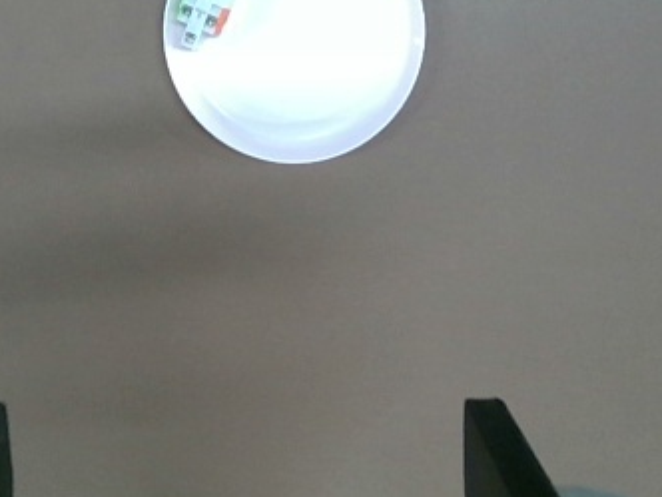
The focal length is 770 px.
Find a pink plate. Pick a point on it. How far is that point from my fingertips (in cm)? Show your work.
Where the fingertips would meet: pixel (236, 416), depth ≈ 16.4 cm
Pink plate: pixel (296, 28), depth ≈ 56.0 cm
Ahead = object depth - fingertip depth = 56.0 - 16.4 = 39.6 cm
Right of the fingertips ≈ 1.7 cm
Down from the fingertips ≈ -13.6 cm
Total distance = √(ahead² + right² + down²) = √(39.6² + 1.7² + (-13.6)²) = 41.9 cm
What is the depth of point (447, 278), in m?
0.585
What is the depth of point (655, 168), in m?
0.567
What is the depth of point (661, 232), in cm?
57.4
